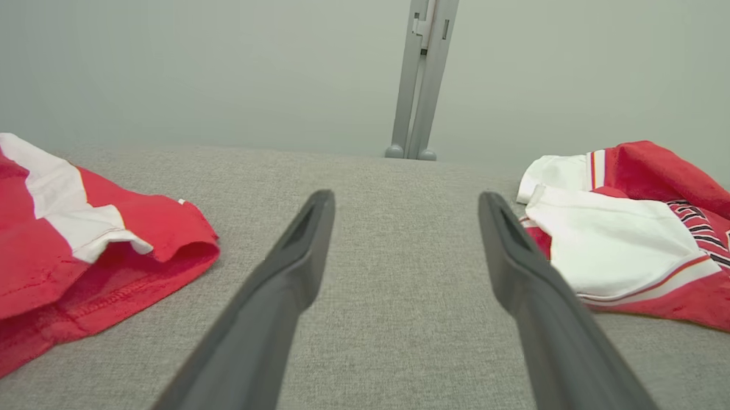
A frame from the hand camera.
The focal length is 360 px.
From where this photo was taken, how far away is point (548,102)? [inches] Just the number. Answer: 28
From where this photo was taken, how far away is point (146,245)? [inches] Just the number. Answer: 9
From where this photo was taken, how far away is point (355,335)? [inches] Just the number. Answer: 9
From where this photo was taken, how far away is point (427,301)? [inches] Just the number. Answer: 10
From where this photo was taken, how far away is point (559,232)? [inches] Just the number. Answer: 10
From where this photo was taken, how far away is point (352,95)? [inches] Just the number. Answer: 28
